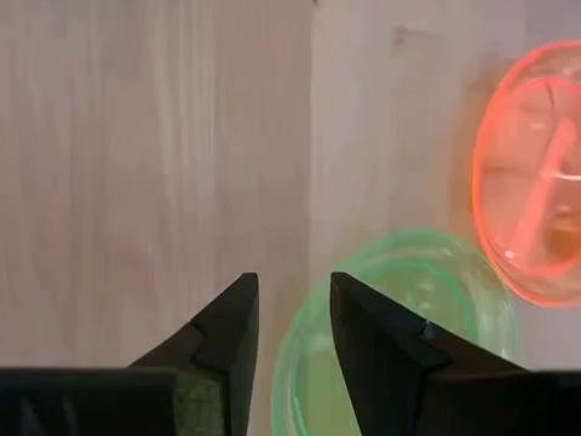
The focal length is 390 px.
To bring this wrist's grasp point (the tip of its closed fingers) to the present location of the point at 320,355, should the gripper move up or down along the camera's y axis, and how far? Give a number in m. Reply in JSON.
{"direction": "down", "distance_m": 0.051}

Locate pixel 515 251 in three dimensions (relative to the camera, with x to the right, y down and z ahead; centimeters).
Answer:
(13.8, 2.1, 25.3)

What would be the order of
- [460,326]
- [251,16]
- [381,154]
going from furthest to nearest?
[460,326], [381,154], [251,16]

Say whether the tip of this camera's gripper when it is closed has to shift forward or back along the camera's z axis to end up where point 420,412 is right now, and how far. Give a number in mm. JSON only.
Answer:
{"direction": "back", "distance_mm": 48}

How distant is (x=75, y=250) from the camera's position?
0.15 metres

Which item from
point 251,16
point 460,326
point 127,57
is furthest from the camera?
point 460,326

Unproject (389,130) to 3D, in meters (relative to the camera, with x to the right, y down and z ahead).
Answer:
(0.051, -0.046, 0.209)

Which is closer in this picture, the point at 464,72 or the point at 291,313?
the point at 291,313

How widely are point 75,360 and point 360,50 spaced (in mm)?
193

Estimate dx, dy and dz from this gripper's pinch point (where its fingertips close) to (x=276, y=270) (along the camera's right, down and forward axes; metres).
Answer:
(-0.007, 0.005, 0.077)

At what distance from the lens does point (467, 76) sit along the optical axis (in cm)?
22.9

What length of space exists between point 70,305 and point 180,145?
0.08 metres

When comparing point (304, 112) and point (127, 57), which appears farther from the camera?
point (304, 112)

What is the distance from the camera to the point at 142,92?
6.11 inches

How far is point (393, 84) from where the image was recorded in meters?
0.21

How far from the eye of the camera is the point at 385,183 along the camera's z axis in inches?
8.27

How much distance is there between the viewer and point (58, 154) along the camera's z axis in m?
0.14

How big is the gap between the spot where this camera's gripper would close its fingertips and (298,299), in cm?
8.6

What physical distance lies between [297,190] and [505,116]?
0.14 m

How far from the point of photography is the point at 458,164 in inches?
9.07

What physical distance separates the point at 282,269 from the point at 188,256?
1.82 inches

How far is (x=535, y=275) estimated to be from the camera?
26.2 cm

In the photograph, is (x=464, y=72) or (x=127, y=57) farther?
(x=464, y=72)

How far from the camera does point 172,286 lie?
16.6 centimetres

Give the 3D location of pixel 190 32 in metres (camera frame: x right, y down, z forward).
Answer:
(-0.043, -0.079, 0.162)

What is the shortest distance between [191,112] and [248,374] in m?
0.12

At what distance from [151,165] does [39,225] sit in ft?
0.16
